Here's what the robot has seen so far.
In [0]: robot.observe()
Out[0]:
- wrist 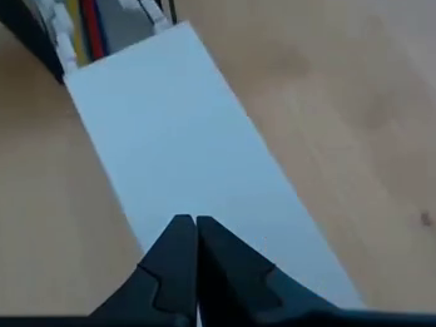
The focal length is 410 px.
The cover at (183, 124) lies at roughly 14 cm from the camera.
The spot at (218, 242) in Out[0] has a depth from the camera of 9 cm.
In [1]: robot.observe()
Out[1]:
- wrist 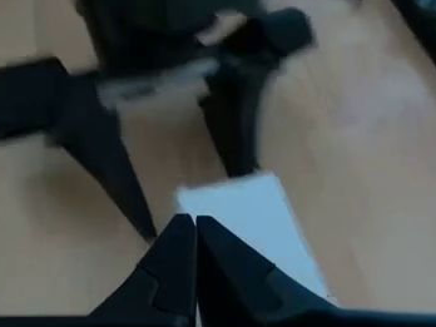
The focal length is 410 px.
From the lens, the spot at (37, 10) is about 30 cm away.
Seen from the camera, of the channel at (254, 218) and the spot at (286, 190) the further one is the spot at (286, 190).
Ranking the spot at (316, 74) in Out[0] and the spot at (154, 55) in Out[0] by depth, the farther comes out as the spot at (316, 74) in Out[0].
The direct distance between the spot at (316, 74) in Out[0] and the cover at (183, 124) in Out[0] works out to 9 cm.
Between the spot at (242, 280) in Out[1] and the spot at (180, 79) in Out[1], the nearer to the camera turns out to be the spot at (242, 280) in Out[1].
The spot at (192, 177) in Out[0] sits 13 cm from the camera.
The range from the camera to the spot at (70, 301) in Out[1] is 20 cm.
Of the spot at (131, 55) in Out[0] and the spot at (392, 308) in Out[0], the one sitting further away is the spot at (392, 308) in Out[0].
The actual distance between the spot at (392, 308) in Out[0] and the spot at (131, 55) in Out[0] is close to 14 cm.
